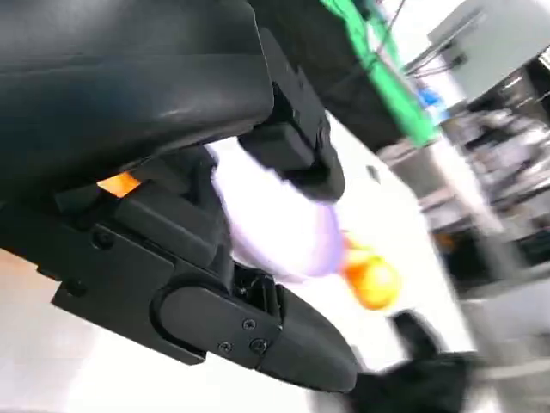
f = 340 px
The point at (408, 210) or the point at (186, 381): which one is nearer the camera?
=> That's the point at (186, 381).
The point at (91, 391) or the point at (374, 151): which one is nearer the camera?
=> That's the point at (91, 391).
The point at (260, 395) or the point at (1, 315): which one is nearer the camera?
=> That's the point at (1, 315).
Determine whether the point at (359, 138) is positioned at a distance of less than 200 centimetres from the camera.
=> Yes
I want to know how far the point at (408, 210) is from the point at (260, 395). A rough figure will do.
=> It's about 62 centimetres.
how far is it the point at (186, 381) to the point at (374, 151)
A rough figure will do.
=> Looks like 87 centimetres.
